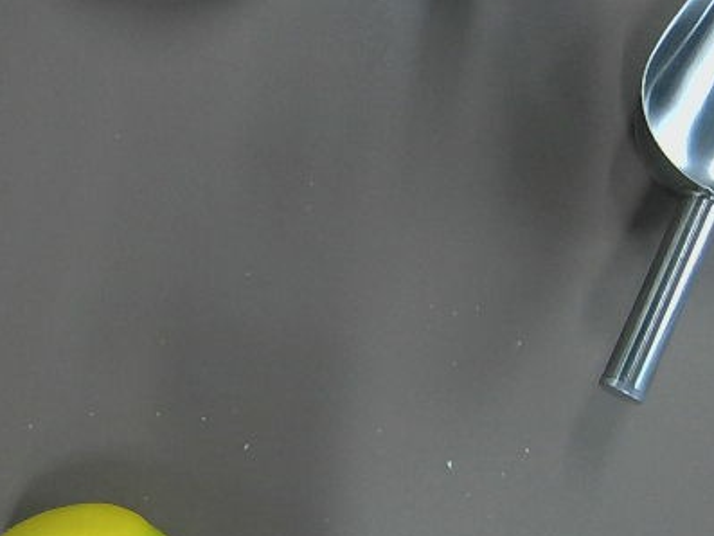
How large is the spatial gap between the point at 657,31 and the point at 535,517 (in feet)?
0.803

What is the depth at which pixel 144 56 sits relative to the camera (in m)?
0.418

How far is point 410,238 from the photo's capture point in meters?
0.409

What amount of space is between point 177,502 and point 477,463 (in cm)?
14.5

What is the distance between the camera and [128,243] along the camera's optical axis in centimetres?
41.2

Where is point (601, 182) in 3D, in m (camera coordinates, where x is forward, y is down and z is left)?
(0.409, -0.042, -0.120)

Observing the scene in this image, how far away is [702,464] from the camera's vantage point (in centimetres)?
40.0

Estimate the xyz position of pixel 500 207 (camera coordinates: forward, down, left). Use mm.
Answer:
(410, -30, -71)

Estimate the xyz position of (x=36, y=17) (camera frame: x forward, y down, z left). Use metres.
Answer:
(0.420, -0.131, 0.167)

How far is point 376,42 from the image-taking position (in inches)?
16.38

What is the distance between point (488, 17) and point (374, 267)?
139 millimetres

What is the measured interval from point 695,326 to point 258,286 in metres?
0.211

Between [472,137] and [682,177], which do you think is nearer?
[682,177]

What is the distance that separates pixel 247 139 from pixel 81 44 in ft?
0.332

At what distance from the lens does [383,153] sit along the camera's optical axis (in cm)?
41.2

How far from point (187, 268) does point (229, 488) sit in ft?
0.353

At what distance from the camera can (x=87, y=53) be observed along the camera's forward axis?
0.419m

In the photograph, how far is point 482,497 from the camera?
1.316ft

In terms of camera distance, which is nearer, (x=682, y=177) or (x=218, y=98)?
(x=682, y=177)

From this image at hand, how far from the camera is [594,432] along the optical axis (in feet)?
1.320

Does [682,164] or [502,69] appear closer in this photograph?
[682,164]
